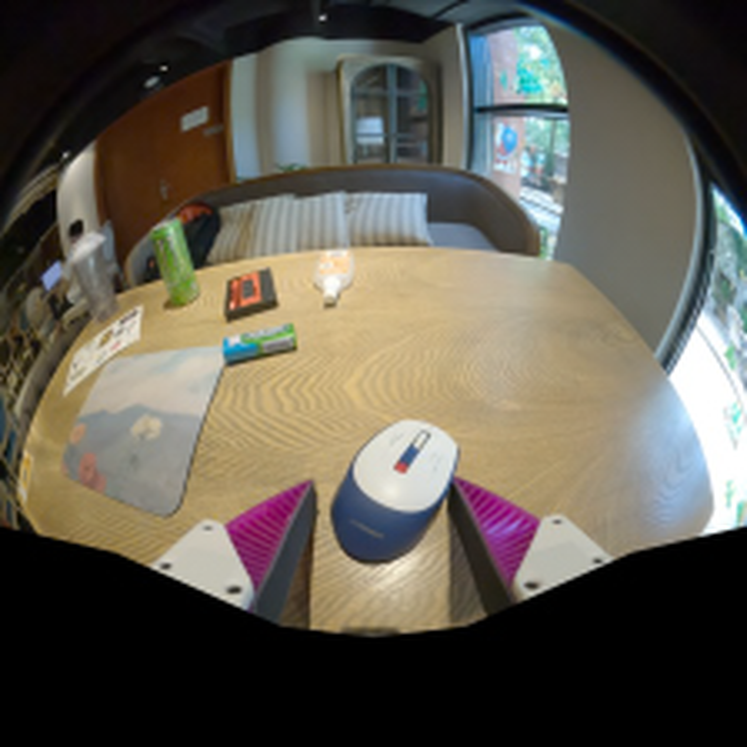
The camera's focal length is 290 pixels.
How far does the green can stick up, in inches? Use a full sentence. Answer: The green can rises 5.4 inches from the work surface.
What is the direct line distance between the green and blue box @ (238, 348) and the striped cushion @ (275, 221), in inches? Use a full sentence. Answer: The segment joining the green and blue box @ (238, 348) and the striped cushion @ (275, 221) has a length of 40.4 inches.
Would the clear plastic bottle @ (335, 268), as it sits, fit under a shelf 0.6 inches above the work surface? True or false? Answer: False
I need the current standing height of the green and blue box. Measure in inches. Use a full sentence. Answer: The green and blue box rises 0.9 inches from the work surface.
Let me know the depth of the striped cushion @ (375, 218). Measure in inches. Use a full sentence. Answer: The distance from the camera to the striped cushion @ (375, 218) is 41.8 inches.
